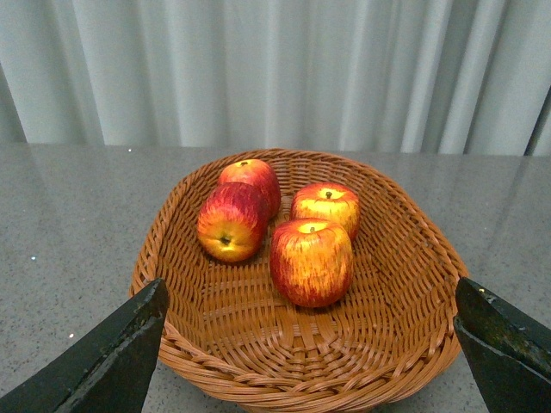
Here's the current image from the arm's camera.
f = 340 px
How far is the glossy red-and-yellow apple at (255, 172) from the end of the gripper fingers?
My estimate: 27.1 cm.
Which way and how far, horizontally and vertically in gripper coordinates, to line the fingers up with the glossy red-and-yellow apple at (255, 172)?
It's 3.0 cm to the left and 7.7 cm down in the gripper's frame.
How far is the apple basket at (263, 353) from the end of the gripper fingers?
My estimate: 16.5 cm.
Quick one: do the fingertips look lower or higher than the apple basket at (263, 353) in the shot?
In the shot, the fingertips appear higher than the apple basket at (263, 353).
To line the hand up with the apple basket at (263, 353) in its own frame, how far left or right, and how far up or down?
The alignment correction needed for the apple basket at (263, 353) in the tool frame is 1.7 cm to the left and 14.1 cm down.
